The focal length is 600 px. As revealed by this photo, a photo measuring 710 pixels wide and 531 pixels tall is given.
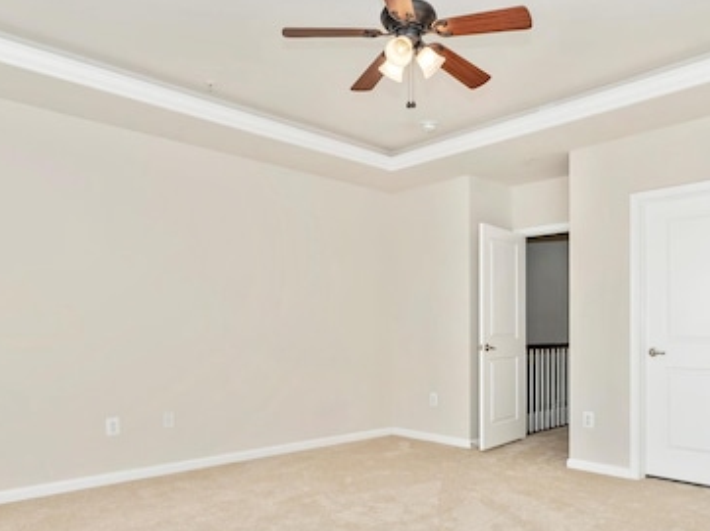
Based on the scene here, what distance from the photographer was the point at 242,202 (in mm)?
5347

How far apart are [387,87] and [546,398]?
4.09 m

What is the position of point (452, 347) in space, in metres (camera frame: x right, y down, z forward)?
(0.96, 0.82, 5.72)

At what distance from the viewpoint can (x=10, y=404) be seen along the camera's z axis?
13.3 ft

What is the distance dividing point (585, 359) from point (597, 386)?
0.78ft

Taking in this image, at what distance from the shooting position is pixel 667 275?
4.24 meters

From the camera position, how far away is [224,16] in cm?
332

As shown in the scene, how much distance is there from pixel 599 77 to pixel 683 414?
7.93 ft

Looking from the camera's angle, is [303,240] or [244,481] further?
[303,240]

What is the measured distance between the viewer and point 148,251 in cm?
477

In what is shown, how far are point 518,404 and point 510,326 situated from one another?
0.81m

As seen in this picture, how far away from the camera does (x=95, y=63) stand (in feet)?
12.8

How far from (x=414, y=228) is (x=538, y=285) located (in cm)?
260

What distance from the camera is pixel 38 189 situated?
4.34m

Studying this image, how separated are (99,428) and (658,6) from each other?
4.42 meters

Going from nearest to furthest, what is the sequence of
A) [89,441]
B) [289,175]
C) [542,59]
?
[542,59]
[89,441]
[289,175]

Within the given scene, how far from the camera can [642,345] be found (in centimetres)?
434

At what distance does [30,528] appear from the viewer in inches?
135

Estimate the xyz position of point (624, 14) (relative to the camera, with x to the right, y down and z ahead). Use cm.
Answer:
(140, -128, 315)

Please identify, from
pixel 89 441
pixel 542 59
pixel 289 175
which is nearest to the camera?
pixel 542 59

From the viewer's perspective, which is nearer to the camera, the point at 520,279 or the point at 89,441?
the point at 89,441

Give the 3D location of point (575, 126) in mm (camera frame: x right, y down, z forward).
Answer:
(1600, -984, 4326)

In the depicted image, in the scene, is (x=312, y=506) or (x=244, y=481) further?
(x=244, y=481)
